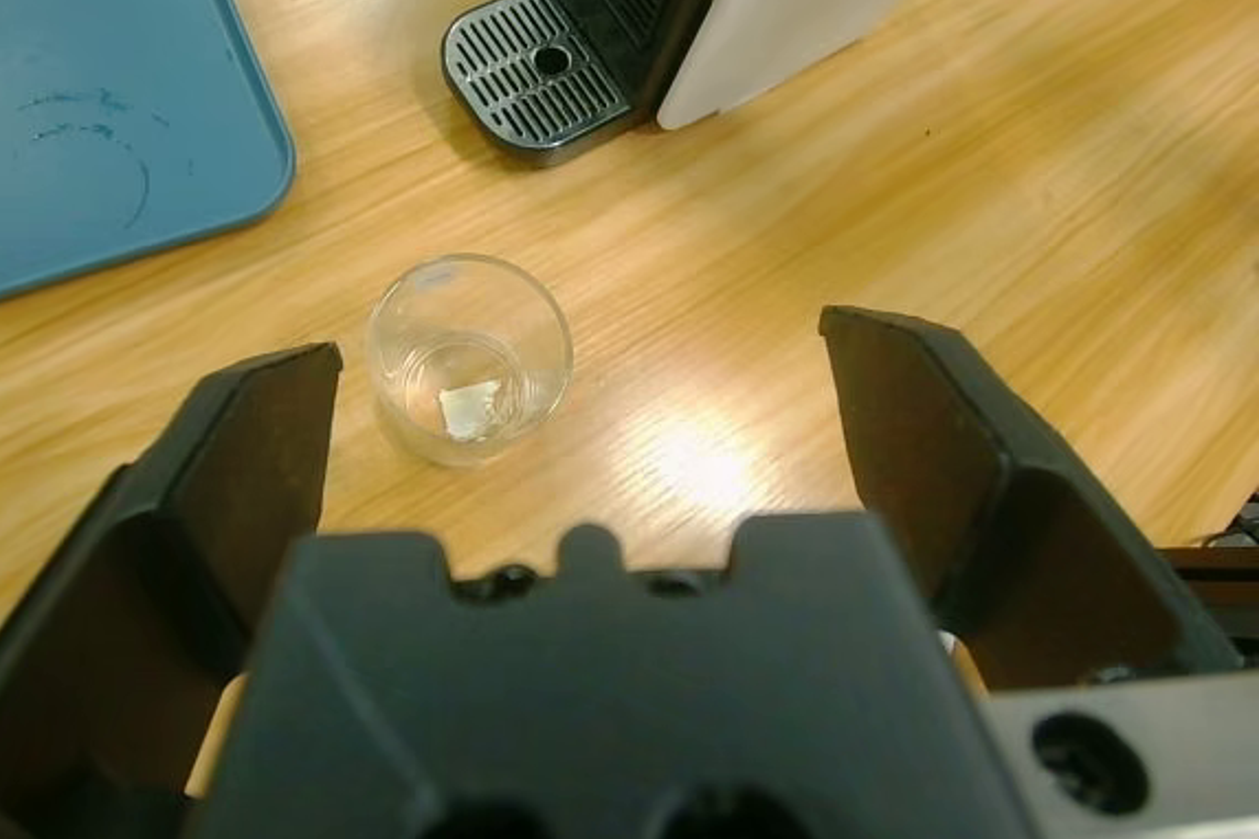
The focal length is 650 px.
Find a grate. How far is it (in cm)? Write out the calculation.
Location: (519, 64)
Edges: (479, 6), (572, 137)
Size in pixels = sqrt((572 - 479)^2 + (137 - 6)^2) = 161 px
Real size ≈ 8.2 cm
Depth = focal length * real size / size in pixels = 650 * 8.2 / 161 = 33.1 cm
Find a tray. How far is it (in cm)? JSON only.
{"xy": [64, 110], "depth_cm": 29.5}
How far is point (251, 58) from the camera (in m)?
0.312
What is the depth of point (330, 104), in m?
0.327
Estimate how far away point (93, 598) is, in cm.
6.6
